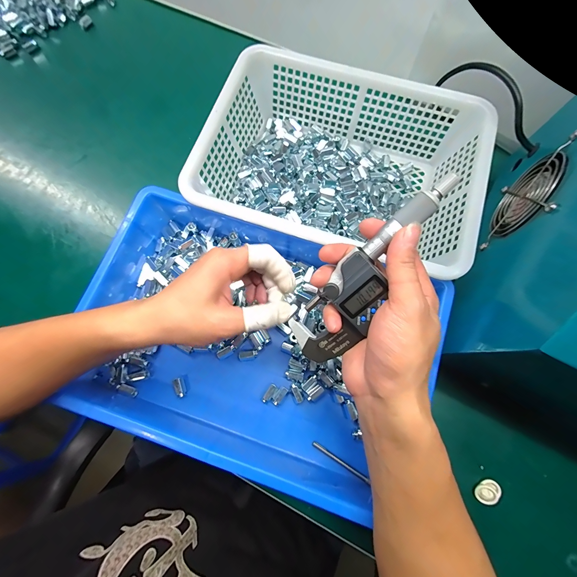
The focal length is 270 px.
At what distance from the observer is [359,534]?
0.261 meters

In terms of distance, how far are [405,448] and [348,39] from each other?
754mm

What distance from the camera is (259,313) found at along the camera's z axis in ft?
0.706

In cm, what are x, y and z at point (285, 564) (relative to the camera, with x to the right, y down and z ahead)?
(-0.3, 32.9, 32.2)

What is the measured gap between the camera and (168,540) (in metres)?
0.248

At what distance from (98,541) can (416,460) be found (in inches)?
10.77

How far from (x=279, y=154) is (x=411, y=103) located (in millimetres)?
175

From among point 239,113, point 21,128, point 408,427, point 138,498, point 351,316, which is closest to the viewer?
point 408,427

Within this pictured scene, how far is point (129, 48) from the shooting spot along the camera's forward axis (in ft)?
1.427

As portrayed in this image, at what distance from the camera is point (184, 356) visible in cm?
32.4

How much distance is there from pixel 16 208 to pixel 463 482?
661 mm

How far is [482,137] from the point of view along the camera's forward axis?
0.311m

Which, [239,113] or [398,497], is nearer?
[398,497]

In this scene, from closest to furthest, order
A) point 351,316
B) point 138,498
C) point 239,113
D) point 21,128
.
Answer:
point 351,316 → point 138,498 → point 239,113 → point 21,128

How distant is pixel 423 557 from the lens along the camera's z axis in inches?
6.98

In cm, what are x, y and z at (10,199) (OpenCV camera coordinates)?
(-39.4, -12.6, 38.3)

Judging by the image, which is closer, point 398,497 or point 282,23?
point 398,497

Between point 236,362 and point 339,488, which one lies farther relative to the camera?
point 236,362

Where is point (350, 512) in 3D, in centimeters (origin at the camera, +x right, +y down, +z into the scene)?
(5.3, 19.3, 23.3)

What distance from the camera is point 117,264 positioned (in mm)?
331

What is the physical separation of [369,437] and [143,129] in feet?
1.619

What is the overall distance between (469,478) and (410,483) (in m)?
0.181

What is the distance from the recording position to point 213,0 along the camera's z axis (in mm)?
519
